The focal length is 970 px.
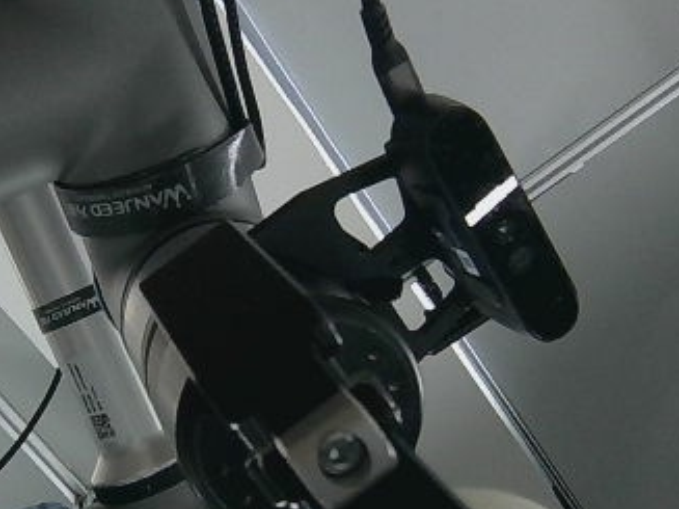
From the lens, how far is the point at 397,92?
32.0cm

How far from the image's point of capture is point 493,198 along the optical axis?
312 mm

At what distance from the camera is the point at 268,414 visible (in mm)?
156

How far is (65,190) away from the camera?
1.309 ft

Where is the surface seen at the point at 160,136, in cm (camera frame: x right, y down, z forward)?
(-7.3, -4.8, 39.3)

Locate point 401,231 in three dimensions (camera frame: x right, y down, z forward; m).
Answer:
(0.021, -0.008, 0.344)

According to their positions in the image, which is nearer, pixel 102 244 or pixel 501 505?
pixel 501 505

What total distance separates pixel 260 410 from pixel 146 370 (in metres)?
0.185

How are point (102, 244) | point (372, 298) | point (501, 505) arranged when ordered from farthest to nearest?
point (102, 244)
point (372, 298)
point (501, 505)

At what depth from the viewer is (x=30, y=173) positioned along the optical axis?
379 mm

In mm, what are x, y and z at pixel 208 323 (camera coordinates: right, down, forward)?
(-23, 12, 172)

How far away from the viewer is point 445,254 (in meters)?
0.344

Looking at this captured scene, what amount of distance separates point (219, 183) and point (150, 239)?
0.121 feet

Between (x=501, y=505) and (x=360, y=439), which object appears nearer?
(x=360, y=439)

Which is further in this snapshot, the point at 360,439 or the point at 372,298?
the point at 372,298

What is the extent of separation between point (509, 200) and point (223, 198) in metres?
0.139

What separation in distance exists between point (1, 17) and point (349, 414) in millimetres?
275

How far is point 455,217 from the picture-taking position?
1.041ft

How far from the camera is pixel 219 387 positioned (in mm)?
162

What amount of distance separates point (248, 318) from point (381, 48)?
0.563ft

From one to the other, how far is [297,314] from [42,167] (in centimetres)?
24.1

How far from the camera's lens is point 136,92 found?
386 millimetres

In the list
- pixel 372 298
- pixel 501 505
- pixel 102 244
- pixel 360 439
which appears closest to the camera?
pixel 360 439
